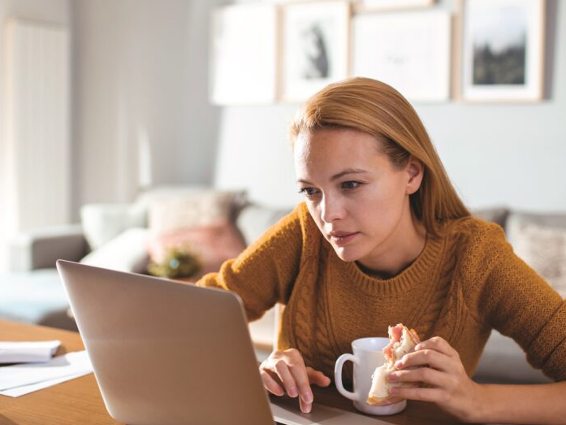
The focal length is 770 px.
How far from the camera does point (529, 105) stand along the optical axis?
3726mm

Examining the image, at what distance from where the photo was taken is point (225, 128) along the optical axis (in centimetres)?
469

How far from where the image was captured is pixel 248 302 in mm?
1572

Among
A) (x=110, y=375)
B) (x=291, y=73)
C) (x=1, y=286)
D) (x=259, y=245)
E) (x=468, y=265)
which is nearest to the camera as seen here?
(x=110, y=375)

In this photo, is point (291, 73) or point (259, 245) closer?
point (259, 245)

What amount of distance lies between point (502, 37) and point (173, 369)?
323cm

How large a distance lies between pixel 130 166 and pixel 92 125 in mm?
363

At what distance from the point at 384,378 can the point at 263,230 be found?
9.69 ft

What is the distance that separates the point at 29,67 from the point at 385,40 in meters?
2.09

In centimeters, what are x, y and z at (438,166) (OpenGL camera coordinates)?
(28, 9, -141)

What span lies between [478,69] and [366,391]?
302 cm

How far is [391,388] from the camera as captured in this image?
40.7 inches

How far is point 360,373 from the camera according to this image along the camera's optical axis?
3.63 feet

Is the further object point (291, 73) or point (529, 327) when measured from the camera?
point (291, 73)

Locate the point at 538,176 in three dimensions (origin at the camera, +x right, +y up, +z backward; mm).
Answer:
(1246, 174, -3725)

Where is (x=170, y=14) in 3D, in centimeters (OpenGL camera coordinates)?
(-69, 122, -481)

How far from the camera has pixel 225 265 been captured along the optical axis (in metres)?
1.59

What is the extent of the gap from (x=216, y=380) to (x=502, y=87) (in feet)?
10.5

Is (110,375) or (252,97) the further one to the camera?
(252,97)

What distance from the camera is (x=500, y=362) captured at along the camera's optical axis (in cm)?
279

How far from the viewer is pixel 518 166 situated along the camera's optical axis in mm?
3775

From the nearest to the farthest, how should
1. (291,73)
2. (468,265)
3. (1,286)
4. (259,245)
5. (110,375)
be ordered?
1. (110,375)
2. (468,265)
3. (259,245)
4. (1,286)
5. (291,73)

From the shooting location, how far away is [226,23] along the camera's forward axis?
15.1ft
